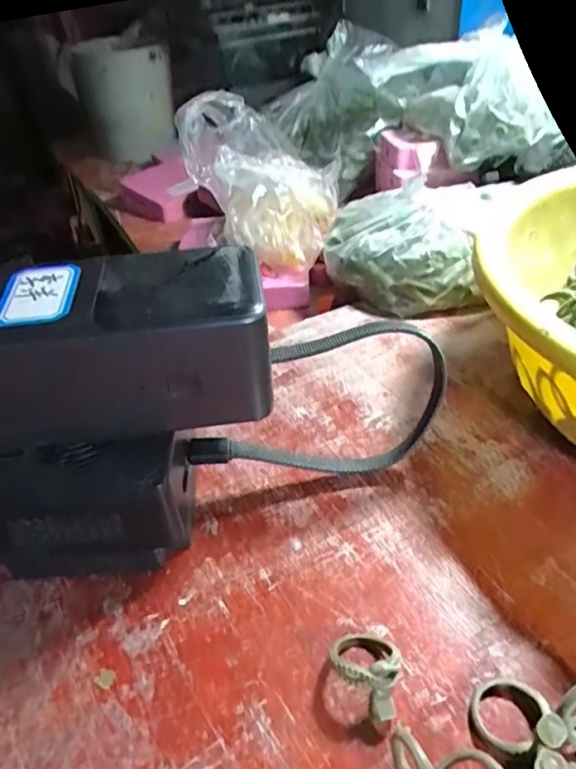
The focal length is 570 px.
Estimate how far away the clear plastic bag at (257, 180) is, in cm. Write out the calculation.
Edge pixels: (175, 115), (334, 220)
Physical span ≈ 13.2 cm
Span in the image = √((334 - 175)² + (220 - 115)²) = 191 px
Distance from the camera = focal length × physical span / span in the image = 570 × 13.2 / 191 = 39.4 cm
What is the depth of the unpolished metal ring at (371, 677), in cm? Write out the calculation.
Edge pixels: (340, 638), (395, 717)
Physical span ≈ 3.1 cm
Span in the image = √((395 - 340)² + (717 - 638)²) = 96 px
Distance from the camera = focal length × physical span / span in the image = 570 × 3.1 / 96 = 18.4 cm
